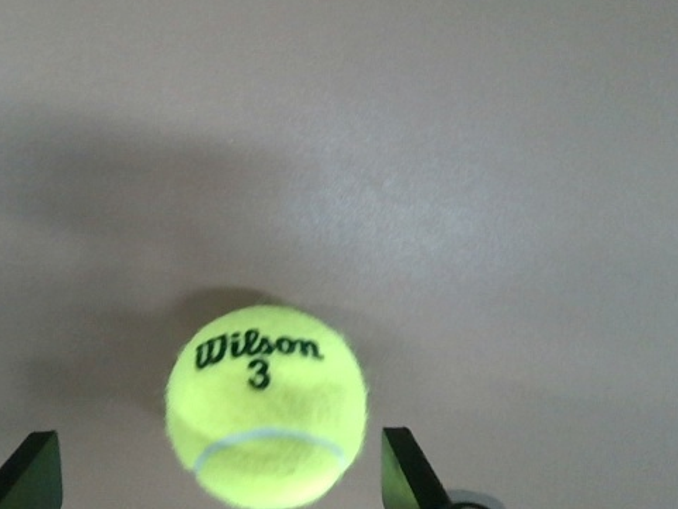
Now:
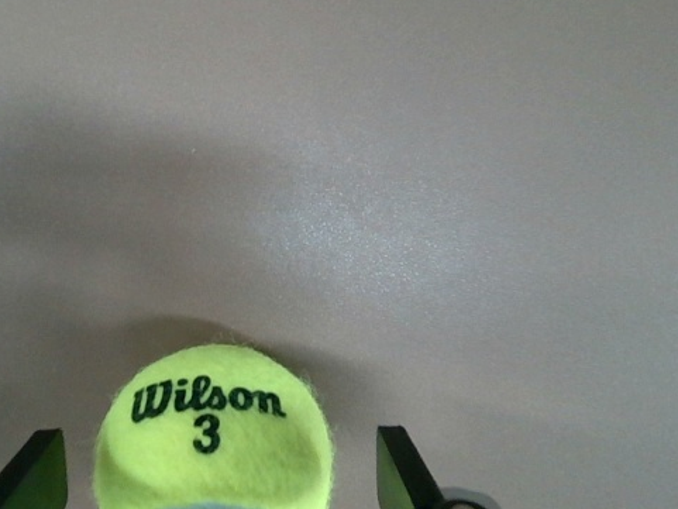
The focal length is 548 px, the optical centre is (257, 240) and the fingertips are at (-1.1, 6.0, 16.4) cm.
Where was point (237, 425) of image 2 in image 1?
[283, 366]
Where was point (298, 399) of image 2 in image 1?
[334, 345]
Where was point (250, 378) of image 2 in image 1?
[292, 329]
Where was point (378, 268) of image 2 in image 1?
[399, 234]
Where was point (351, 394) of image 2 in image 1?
[381, 345]
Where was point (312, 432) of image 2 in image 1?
[347, 371]
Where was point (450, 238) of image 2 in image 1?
[463, 204]
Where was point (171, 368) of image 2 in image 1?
[225, 325]
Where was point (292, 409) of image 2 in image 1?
[329, 353]
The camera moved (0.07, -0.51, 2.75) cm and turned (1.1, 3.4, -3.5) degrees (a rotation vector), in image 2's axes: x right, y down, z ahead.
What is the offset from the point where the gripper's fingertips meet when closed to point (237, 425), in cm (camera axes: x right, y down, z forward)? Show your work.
In image 1: (283, 366)
Lens distortion: small
Without the rotation = (283, 366) rotated by (-1.1, -3.4, 3.5) degrees = (242, 377)
Shift in y = 377 - 425 = -48 px
Pixels from centre = 377 - 240 = 137 px
Depth = (focal length · move down - pixels from centre · move ahead) / shift = (548 · (-0.51) - 137 · 2.75) / (-48) = (-279.48 - 376.75) / (-48) = -656.23 / (-48) = 13.7 cm
Right of the camera = (x - centre x) · depth / focal length = (237 - 257) · 13.7 / 548 = -0.5 cm
Down from the camera = (y - centre y) · depth / focal length = (425 - 240) · 13.7 / 548 = 4.6 cm
From the fingertips = (right, down, depth) - fingertips = (-0.5, 4.6, 13.7) - (-1.1, 6.0, 16.4) = (0.6, -1.4, -2.7) cm
Between the fingers? maybe
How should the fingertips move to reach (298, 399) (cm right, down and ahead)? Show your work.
In image 1: (334, 345)
Lens distortion: small
Without the rotation = (334, 345) rotated by (-1.1, -3.4, 3.5) degrees = (294, 359)
Shift in y = 359 - 399 = -40 px
Pixels from centre = 359 - 240 = 119 px
Depth = (focal length · move down - pixels from centre · move ahead) / shift = (548 · (-0.51) - 119 · 2.75) / (-40) = (-279.48 - 327.25) / (-40) = -606.73 / (-40) = 15.2 cm
Right of the camera = (x - centre x) · depth / focal length = (298 - 257) · 15.2 / 548 = 1.1 cm
Down from the camera = (y - centre y) · depth / focal length = (399 - 240) · 15.2 / 548 = 4.4 cm
From the fingertips = (right, down, depth) - fingertips = (1.1, 4.4, 15.2) - (-1.1, 6.0, 16.4) = (2.2, -1.6, -1.2) cm
Between the fingers? maybe
